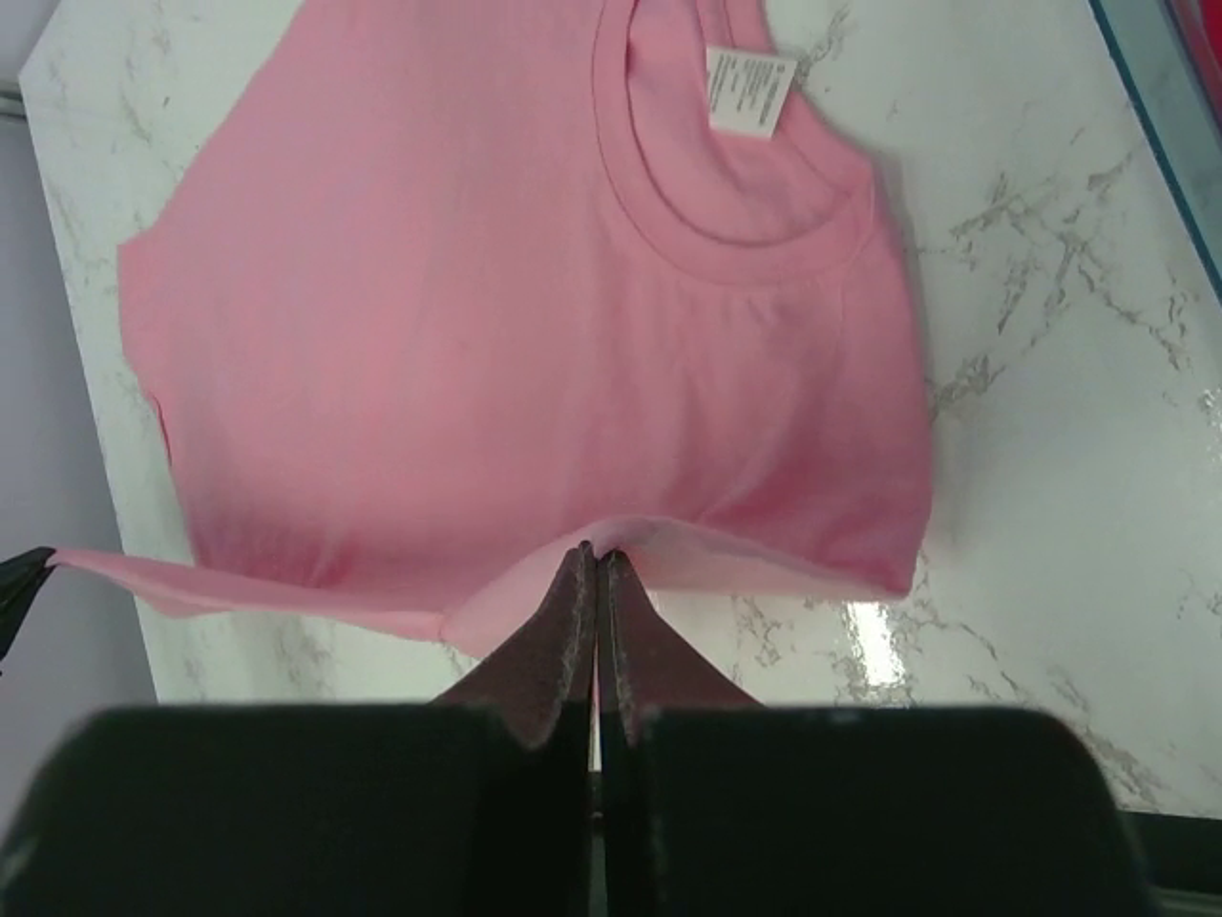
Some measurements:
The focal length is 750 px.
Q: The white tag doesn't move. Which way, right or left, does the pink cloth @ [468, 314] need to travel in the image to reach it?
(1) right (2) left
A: 1
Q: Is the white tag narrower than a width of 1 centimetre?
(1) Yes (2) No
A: 2
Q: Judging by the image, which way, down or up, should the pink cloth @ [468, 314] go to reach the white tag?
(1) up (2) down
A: 1
